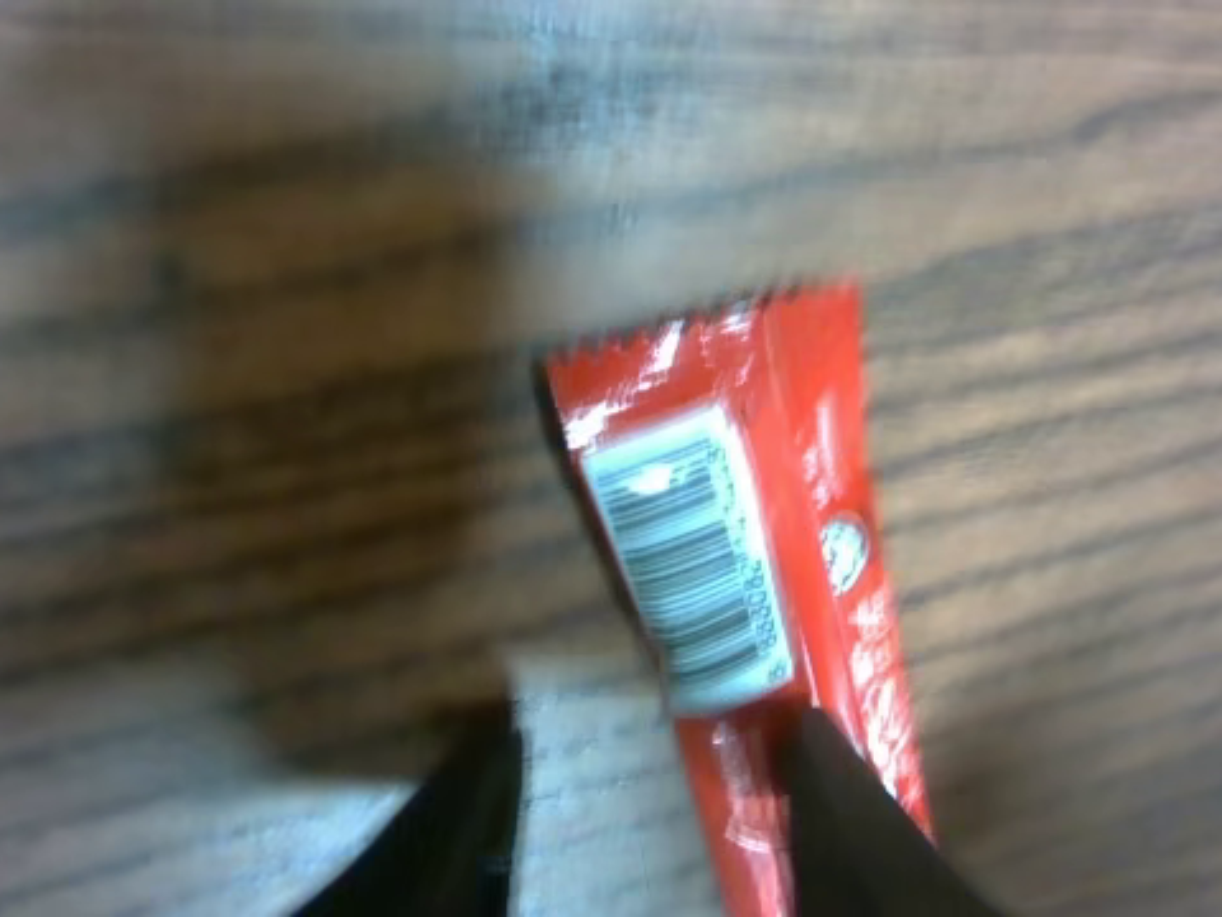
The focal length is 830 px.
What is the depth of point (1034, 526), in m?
0.11
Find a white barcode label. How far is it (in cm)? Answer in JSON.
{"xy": [670, 475], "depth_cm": 9.0}
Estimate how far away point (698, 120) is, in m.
0.09
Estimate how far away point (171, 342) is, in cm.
7.7
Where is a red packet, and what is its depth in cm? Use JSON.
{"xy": [709, 403], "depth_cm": 9.0}
